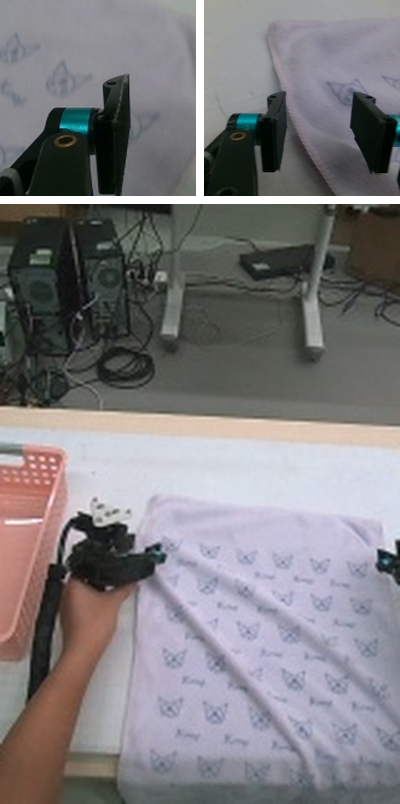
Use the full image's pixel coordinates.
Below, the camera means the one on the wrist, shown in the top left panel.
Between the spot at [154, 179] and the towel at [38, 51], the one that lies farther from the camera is the towel at [38, 51].
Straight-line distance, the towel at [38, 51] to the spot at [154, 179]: 12.7 centimetres.
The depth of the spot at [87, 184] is 5.7 centimetres.
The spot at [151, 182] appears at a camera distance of 13.7 centimetres.
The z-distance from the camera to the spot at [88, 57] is 19.1 centimetres.
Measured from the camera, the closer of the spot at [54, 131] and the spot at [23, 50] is the spot at [54, 131].
